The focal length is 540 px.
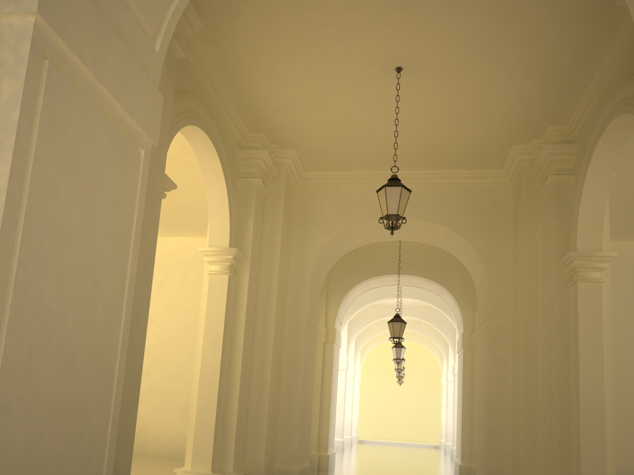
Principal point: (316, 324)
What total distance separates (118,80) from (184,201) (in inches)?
413

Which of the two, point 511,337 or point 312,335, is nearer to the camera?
point 511,337

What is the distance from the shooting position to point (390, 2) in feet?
21.9

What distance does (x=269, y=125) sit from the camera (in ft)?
32.0

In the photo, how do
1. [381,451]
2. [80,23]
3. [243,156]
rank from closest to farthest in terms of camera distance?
[80,23] < [243,156] < [381,451]

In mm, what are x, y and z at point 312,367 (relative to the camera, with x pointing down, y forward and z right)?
(969, 12164, -90)

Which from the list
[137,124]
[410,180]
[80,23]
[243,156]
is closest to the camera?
[80,23]

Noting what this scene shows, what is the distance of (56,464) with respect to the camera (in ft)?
10.7

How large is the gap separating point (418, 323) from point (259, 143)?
19.5 metres

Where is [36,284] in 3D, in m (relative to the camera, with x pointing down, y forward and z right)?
(-0.22, 3.02, -1.56)

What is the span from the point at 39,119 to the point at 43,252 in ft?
2.41

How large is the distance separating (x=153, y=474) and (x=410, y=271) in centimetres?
873

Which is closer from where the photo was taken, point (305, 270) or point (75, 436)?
point (75, 436)

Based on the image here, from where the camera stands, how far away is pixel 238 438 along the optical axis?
30.7 feet

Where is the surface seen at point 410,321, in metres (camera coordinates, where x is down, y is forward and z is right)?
(-0.14, 28.27, 4.86)

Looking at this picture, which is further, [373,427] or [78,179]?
[373,427]

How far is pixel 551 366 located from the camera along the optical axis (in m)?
8.83

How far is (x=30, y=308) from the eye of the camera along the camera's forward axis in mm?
2982

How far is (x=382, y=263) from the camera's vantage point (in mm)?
15765

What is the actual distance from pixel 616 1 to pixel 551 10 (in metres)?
0.71

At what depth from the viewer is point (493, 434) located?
10.2 metres

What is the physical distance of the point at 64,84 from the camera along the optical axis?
126 inches

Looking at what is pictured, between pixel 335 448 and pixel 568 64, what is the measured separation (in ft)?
62.0
